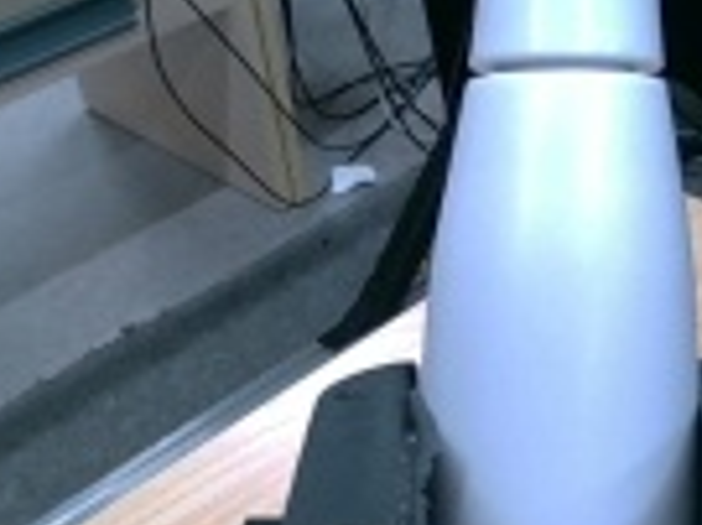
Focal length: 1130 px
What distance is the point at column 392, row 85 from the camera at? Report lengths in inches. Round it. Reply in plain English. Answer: From the lens, the point at column 392, row 85 is about 77 inches away.
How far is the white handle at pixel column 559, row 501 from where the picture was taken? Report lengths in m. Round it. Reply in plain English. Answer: The camera is separated from the white handle at pixel column 559, row 501 by 0.09 metres.
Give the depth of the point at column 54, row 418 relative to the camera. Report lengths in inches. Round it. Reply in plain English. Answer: The point at column 54, row 418 sits 57 inches from the camera.
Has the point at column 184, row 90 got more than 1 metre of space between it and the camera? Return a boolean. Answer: True
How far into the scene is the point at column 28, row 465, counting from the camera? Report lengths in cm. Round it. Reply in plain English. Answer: The depth of the point at column 28, row 465 is 138 centimetres.
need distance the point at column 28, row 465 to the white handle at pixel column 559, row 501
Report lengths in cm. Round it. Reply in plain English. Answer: The point at column 28, row 465 and the white handle at pixel column 559, row 501 are 137 centimetres apart.
